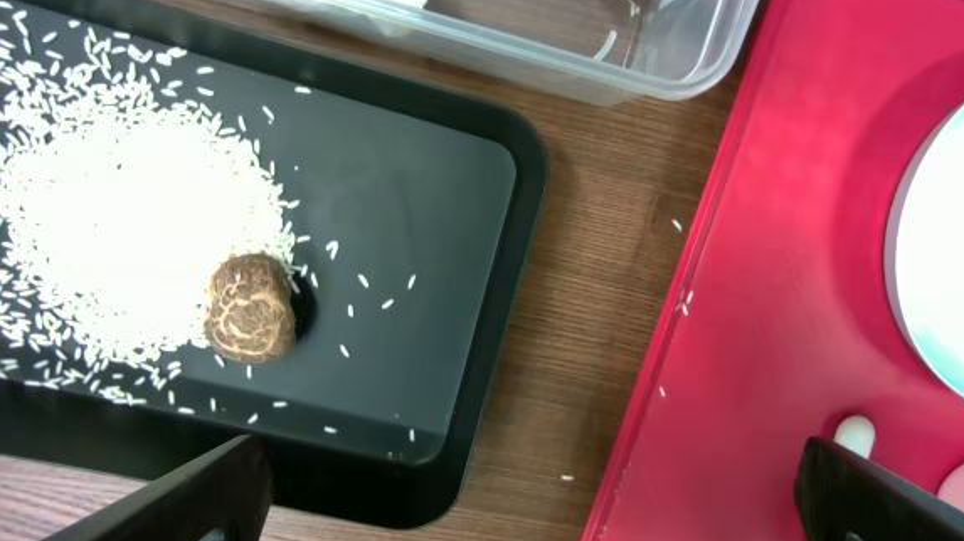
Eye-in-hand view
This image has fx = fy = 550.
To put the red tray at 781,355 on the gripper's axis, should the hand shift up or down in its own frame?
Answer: down
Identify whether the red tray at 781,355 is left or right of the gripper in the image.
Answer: right
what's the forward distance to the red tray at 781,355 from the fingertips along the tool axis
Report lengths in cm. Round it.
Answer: 17
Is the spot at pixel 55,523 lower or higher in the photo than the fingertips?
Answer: lower
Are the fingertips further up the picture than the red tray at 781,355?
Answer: no
